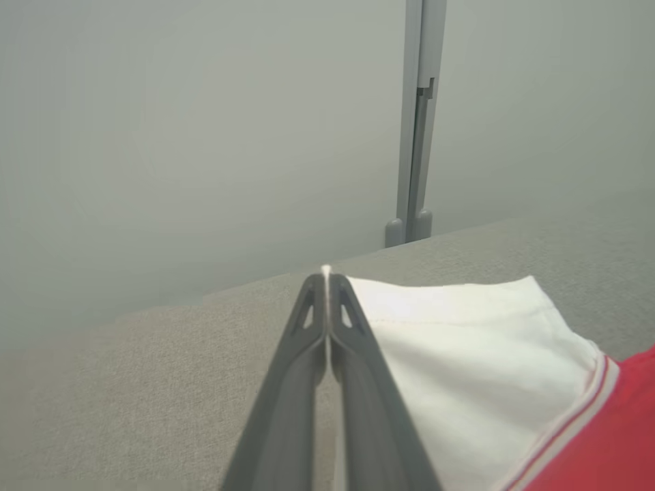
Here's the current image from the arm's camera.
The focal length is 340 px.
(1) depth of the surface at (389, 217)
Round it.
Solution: approximately 71 cm
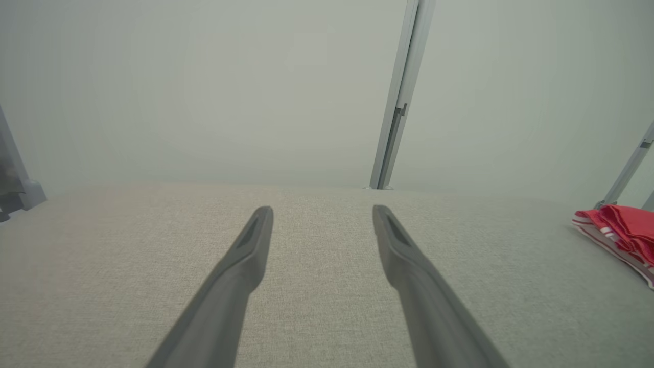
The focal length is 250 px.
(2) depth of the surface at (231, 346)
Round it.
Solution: approximately 6 cm
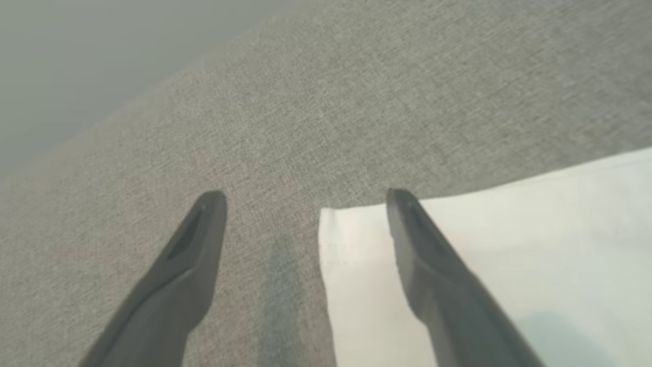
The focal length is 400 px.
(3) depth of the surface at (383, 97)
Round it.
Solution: approximately 16 cm
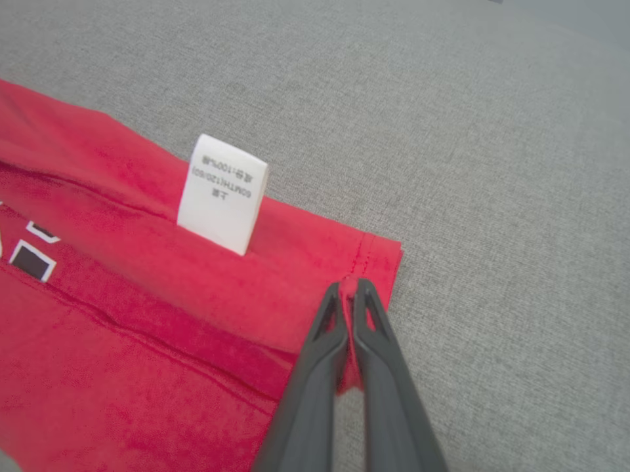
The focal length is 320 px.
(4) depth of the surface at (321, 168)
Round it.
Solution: approximately 17 cm
